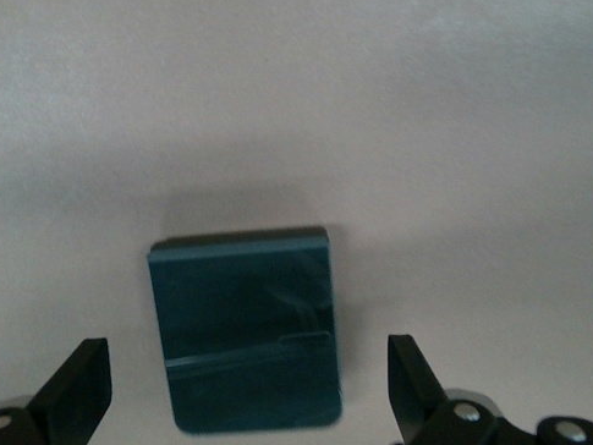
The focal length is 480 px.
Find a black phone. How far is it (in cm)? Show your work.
Location: (247, 323)
Endpoints: (237, 234), (253, 431)
Apparent size = √((253 − 237)² + (431 − 234)²) = 198 px
True size ≈ 8.0 cm
Depth = focal length × true size ÷ apparent size = 480 × 8.0 ÷ 198 = 19.4 cm
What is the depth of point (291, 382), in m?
0.18
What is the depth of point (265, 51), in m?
0.18
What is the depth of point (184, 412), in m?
0.19
